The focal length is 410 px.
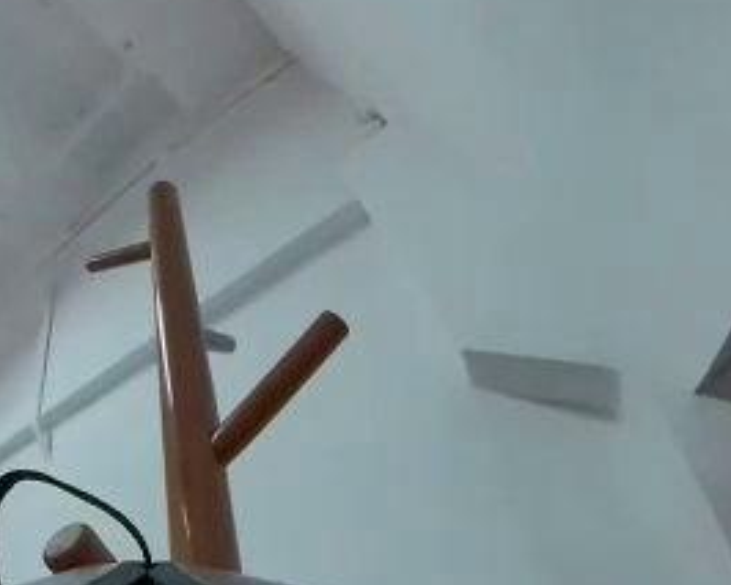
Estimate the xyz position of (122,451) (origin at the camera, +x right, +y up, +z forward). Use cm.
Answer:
(-60.2, -41.9, 89.4)

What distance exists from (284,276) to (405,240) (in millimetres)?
364

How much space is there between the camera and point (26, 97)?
3.945 ft

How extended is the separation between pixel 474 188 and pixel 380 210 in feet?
0.581

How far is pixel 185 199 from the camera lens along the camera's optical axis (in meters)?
1.341

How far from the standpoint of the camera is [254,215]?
1134 millimetres

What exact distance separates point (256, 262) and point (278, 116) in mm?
618

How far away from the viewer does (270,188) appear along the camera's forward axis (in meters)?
1.176

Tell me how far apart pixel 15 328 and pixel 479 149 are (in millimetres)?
1948

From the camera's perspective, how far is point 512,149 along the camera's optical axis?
2.000ft

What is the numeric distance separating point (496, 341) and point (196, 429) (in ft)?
1.656

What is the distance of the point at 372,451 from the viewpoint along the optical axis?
0.713 metres

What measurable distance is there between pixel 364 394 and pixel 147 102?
149.1 centimetres

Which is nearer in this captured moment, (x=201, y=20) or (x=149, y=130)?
(x=201, y=20)

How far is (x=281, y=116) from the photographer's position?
1.359 meters

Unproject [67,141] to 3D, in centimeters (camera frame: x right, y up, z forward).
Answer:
(-114.3, 68.2, 137.0)

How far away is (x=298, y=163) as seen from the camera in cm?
118.1

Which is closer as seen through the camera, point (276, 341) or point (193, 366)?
point (193, 366)

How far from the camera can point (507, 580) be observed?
0.539 m

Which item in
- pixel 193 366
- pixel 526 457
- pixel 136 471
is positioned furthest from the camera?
pixel 136 471

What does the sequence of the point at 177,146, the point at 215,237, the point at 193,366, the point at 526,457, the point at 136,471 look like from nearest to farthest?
1. the point at 193,366
2. the point at 526,457
3. the point at 136,471
4. the point at 215,237
5. the point at 177,146

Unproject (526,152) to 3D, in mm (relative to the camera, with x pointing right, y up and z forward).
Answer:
(215, 179, 578)

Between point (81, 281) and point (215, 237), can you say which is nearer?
point (215, 237)
